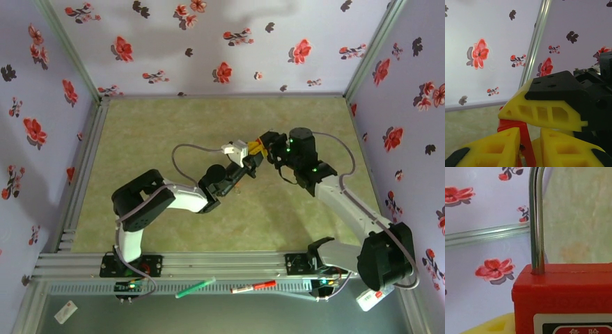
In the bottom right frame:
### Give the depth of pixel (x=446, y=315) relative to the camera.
approx. 0.829 meters

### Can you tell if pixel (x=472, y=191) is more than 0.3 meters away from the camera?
yes

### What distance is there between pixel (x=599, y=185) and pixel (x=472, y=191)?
approx. 0.381 meters

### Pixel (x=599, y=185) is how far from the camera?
approx. 0.457 meters

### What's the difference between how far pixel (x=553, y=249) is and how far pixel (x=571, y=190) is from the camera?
approx. 0.181 meters

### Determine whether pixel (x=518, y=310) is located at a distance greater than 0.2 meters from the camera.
no

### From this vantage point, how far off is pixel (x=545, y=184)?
approx. 0.721 meters

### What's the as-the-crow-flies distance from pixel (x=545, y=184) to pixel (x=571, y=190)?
approx. 0.162 meters

